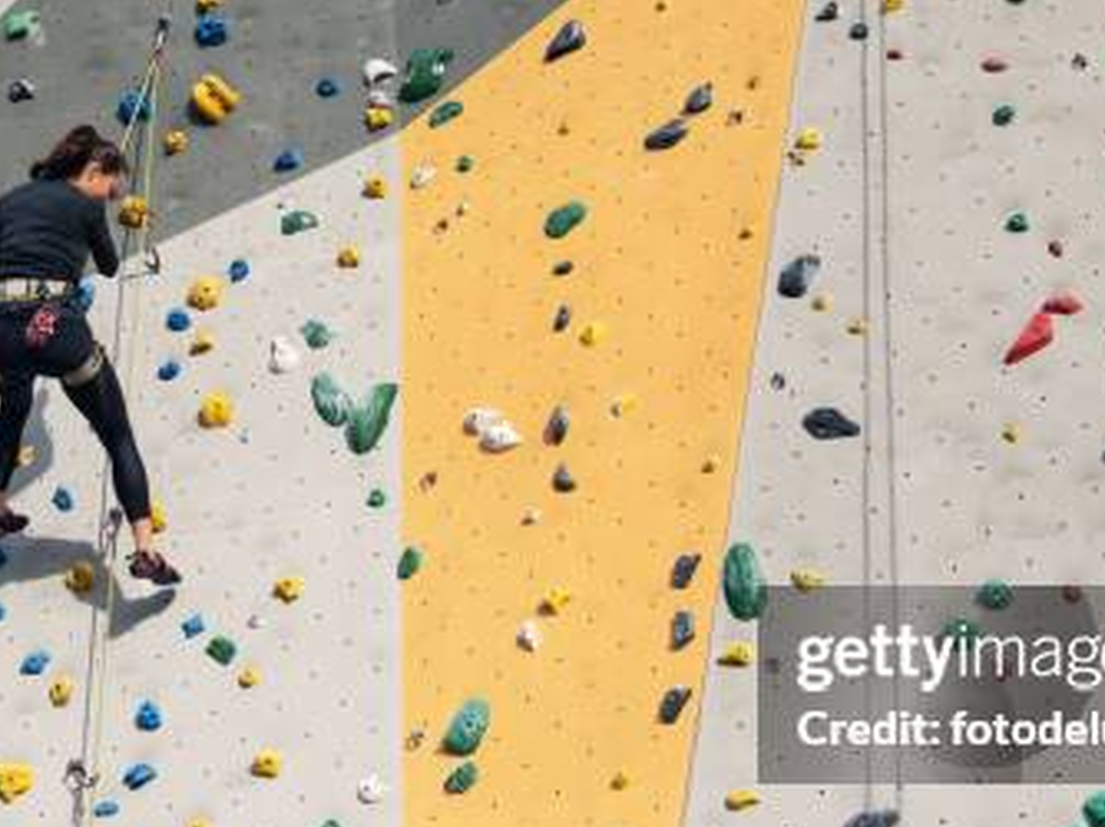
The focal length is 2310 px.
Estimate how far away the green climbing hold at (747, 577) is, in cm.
598.0
